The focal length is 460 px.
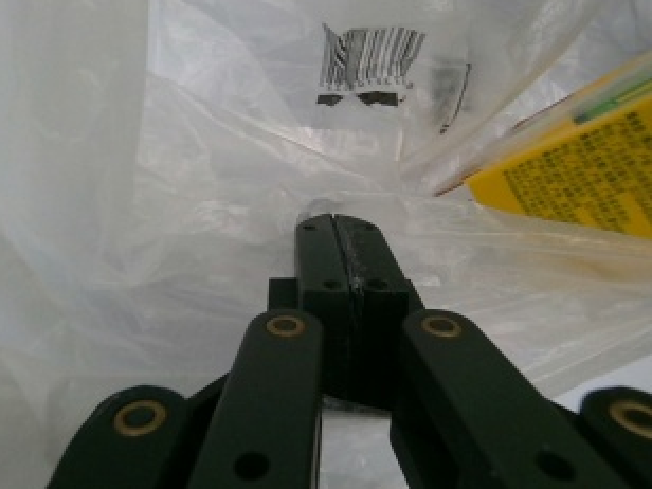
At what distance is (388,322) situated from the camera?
7.9cm

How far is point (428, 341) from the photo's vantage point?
0.07 metres

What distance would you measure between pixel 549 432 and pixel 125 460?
0.05 meters

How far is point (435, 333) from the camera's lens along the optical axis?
7.1 cm

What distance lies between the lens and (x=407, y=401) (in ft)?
0.24

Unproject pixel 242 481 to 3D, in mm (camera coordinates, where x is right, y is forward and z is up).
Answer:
(-9, 47, -25)

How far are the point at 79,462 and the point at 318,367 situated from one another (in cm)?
3.1

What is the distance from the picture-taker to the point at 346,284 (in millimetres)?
81

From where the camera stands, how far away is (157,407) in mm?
58

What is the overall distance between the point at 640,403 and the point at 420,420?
0.092ft

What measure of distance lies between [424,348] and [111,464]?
43mm

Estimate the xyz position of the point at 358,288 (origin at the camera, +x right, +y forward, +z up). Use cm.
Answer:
(0.6, 8.1, -0.8)

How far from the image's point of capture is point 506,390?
0.193ft

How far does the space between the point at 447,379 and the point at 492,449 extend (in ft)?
0.04

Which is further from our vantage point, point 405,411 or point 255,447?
point 405,411

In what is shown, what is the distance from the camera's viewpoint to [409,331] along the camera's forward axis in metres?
0.07

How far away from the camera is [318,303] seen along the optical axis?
0.08 m

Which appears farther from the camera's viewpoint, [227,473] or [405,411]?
[405,411]

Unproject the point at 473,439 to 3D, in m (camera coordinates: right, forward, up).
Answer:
(0.016, 0.051, -0.021)
